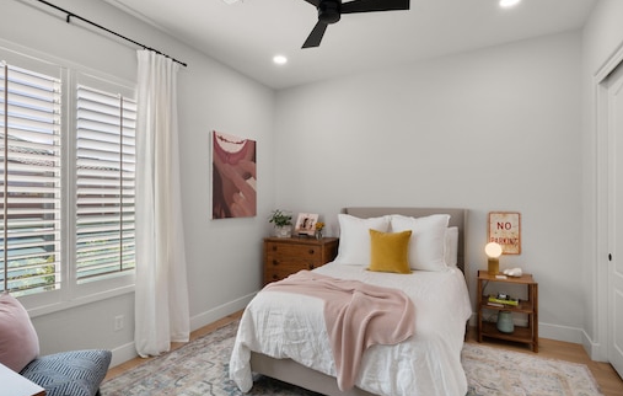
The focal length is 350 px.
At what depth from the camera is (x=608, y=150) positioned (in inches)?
112

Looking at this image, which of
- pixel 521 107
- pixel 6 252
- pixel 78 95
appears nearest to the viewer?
pixel 6 252

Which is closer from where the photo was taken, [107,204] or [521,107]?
[107,204]

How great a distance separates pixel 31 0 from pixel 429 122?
142 inches

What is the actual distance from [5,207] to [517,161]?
4.17 m

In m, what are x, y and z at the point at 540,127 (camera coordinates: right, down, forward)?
(2.12, -0.66, 3.48)

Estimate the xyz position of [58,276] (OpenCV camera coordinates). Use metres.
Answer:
(-1.76, 0.54, 2.28)

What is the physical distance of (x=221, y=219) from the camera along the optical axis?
3.82 meters

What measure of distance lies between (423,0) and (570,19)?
1389 mm

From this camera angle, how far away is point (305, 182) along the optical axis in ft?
15.0

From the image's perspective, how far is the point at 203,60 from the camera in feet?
11.7

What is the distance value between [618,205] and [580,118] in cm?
103

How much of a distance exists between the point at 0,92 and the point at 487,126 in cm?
402

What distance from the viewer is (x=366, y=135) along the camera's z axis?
4.22 m

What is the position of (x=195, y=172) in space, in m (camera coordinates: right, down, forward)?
(-1.20, -0.26, 3.50)

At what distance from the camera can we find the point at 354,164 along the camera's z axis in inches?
169

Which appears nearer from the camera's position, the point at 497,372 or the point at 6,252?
the point at 6,252

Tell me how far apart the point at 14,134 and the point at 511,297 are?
424 centimetres

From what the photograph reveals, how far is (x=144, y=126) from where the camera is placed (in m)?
2.81

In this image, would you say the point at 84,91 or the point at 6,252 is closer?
the point at 6,252

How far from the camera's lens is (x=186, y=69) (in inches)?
131

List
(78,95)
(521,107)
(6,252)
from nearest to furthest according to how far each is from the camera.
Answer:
1. (6,252)
2. (78,95)
3. (521,107)

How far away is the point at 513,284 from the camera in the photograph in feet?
11.6
